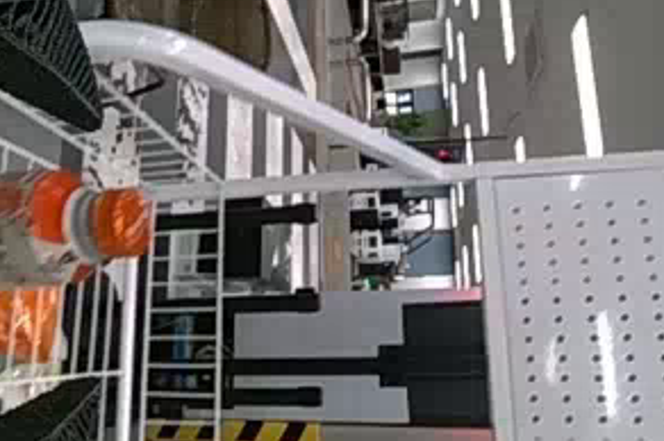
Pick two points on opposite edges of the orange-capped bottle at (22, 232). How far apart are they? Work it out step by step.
Physical size ≈ 5.9 cm
Edge pixels: (19, 174), (26, 286)
Size in the image = √((26 - 19)² + (286 - 174)²) = 112 px
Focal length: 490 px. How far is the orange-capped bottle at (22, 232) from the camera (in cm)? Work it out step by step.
Depth = focal length · physical size / size in the image = 490 · 5.9 / 112 = 25.8 cm
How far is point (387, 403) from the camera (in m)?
1.978
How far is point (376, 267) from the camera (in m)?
8.063
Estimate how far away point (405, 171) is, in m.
0.431
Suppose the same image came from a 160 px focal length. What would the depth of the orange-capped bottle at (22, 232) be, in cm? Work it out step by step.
Depth = focal length · physical size / size in the image = 160 · 5.9 / 112 = 8.4 cm
